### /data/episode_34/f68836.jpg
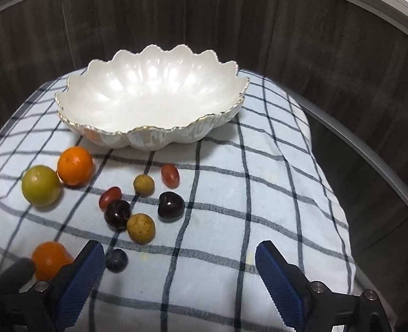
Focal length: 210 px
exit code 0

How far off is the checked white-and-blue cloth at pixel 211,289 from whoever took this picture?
around 16.0 cm

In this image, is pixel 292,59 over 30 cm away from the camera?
yes

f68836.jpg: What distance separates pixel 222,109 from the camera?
around 31.2 cm

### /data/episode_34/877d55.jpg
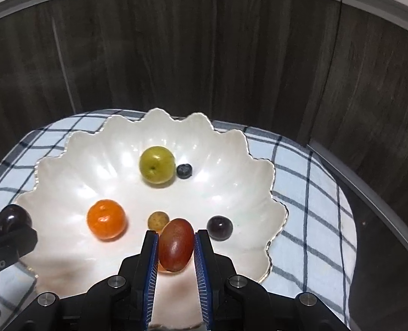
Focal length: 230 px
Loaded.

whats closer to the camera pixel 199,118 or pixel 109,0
pixel 199,118

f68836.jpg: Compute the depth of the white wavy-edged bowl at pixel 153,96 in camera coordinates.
around 35.7 cm

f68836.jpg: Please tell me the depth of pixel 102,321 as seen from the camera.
around 12.7 cm

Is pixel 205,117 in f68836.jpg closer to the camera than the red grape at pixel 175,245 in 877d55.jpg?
no

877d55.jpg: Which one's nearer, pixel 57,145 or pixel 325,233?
pixel 325,233

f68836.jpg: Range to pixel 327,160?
around 54.2 cm

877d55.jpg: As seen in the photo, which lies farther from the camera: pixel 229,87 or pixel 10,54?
pixel 229,87

